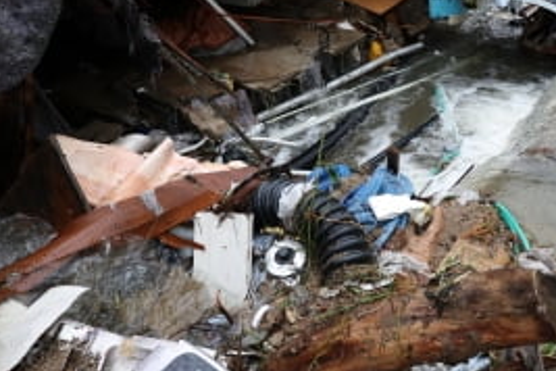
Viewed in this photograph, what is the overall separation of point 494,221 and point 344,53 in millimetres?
4147

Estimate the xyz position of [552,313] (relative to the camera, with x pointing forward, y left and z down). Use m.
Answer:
(1.91, -0.95, 0.44)

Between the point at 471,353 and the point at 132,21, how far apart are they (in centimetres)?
392

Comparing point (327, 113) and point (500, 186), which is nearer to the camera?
point (500, 186)

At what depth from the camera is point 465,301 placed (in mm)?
2078

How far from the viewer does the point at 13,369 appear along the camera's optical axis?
288 cm

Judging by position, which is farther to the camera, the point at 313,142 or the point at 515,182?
the point at 313,142

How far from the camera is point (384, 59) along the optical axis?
734cm

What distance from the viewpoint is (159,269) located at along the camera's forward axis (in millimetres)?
3686

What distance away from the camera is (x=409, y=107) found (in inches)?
273

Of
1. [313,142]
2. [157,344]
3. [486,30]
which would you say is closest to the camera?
[157,344]

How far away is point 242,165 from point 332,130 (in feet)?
6.02

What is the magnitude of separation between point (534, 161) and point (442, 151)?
1729 mm

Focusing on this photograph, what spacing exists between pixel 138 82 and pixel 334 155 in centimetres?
195

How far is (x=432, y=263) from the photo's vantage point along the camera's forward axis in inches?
128

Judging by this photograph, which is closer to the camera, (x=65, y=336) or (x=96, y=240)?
(x=65, y=336)

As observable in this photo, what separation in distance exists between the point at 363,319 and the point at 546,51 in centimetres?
673

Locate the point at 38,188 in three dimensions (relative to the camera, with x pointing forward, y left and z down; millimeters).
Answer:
(4198, 1536, 7)

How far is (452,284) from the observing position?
2130 mm

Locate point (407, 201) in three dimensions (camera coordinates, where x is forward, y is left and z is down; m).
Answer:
(3.86, -0.88, 0.10)

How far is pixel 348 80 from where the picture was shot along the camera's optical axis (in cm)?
692

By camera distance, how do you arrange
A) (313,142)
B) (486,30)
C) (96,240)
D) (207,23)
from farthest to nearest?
(486,30)
(207,23)
(313,142)
(96,240)

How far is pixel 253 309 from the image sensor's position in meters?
3.35
